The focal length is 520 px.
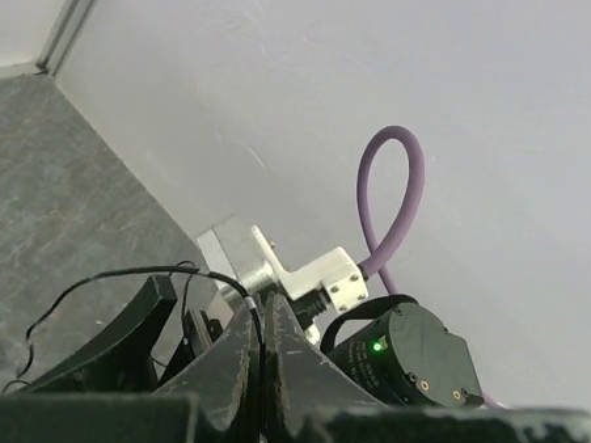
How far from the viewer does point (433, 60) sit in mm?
640

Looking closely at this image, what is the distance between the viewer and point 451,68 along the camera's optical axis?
635 mm

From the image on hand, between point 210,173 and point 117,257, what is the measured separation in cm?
20.5

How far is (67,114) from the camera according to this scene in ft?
2.63

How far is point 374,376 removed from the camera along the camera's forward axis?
0.25 meters

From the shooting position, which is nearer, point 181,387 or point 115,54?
point 181,387

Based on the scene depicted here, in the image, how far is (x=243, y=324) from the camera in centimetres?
11.9

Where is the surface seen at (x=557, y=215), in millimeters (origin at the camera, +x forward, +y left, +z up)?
(651, -325, 7)

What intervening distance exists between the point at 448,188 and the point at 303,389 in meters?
0.65

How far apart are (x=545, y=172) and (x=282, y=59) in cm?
36.8

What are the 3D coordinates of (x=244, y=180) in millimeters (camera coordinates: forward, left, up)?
(804, 80, 64)

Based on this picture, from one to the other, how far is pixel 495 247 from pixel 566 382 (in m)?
0.23

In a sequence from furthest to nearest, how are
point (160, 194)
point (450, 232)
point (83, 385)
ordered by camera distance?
1. point (160, 194)
2. point (450, 232)
3. point (83, 385)

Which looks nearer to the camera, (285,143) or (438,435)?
(438,435)

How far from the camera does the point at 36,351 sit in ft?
1.84

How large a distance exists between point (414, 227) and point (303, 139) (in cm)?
20.0

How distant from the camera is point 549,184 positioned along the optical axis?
25.23 inches

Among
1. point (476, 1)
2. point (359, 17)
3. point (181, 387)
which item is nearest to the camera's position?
point (181, 387)

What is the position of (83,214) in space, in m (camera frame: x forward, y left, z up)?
(0.713, 0.301, 0.010)

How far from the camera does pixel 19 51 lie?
2.583 ft

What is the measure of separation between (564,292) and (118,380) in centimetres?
60.8

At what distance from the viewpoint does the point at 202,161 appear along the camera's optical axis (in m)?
0.82
